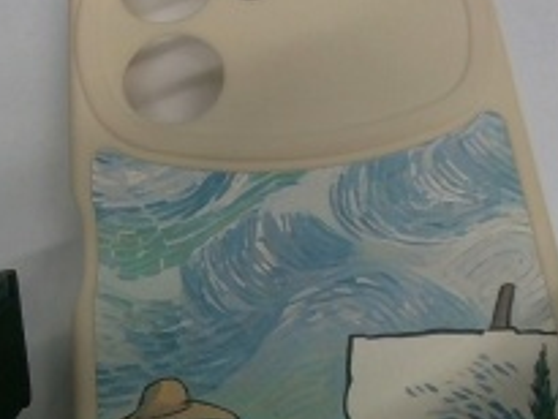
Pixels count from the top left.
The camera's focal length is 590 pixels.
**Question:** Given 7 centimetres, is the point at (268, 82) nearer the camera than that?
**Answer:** No

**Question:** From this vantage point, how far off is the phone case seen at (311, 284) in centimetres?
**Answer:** 10.3 centimetres

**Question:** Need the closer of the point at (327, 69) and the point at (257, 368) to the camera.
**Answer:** The point at (257, 368)

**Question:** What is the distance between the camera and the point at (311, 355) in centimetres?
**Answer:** 9.9 centimetres

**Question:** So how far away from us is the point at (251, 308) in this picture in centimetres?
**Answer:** 10.2 centimetres

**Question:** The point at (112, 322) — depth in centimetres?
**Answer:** 10.2 centimetres

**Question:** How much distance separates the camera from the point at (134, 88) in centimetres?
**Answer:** 12.4 centimetres

